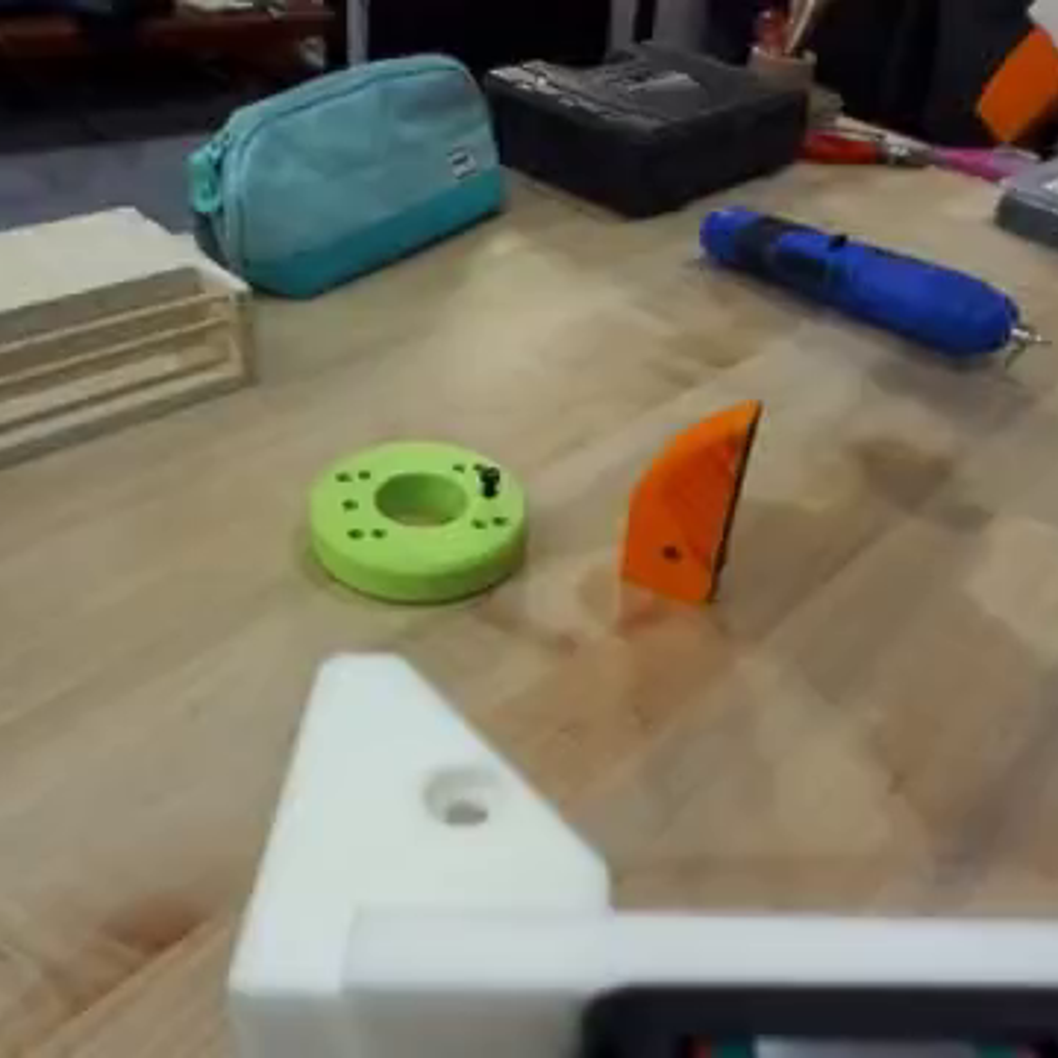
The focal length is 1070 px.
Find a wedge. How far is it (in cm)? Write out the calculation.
Location: (692, 504)
Edge pixels: (638, 482), (735, 506)
Size in the image = sqrt((735 - 638)**2 + (506 - 482)**2) = 100 px
Real size ~ 3.9 cm
Depth = focal length * real size / size in the image = 1070 * 3.9 / 100 = 41.7 cm
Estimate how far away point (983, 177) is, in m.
0.937
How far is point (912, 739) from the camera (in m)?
0.394
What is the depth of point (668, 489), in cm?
41.0
